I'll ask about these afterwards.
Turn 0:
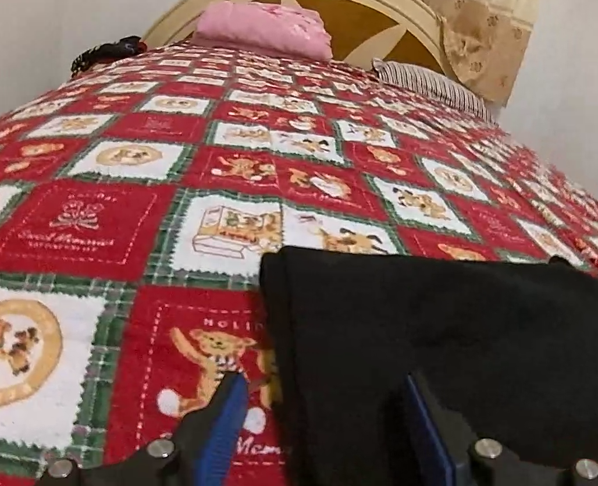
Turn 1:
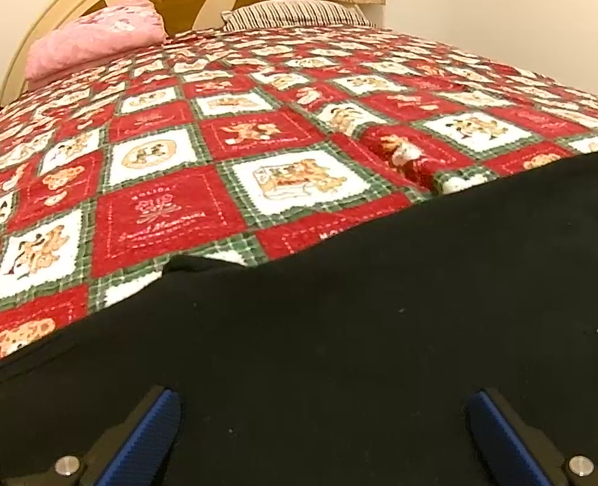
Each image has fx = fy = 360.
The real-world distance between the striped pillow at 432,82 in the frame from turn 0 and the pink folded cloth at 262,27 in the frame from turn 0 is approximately 75cm.
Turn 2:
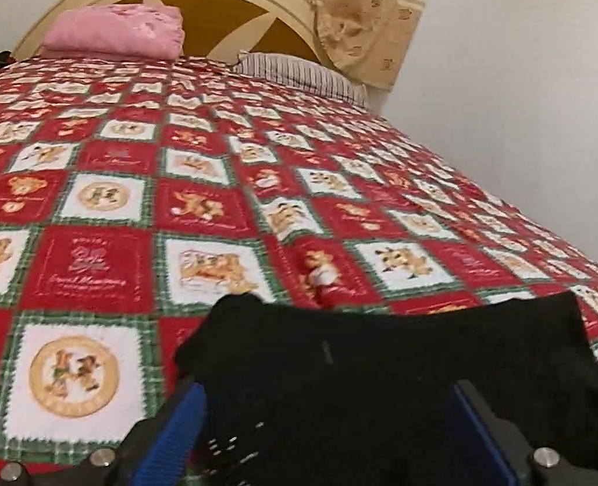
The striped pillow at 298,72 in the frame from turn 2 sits 135cm from the camera.
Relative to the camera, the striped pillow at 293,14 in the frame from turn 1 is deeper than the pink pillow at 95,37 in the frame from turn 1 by 25cm.
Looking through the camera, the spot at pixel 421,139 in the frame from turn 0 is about 48cm away.
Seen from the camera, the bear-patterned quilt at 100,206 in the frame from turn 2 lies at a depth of 27cm.
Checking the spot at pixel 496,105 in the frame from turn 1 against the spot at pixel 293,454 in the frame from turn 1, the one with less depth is the spot at pixel 293,454 in the frame from turn 1.
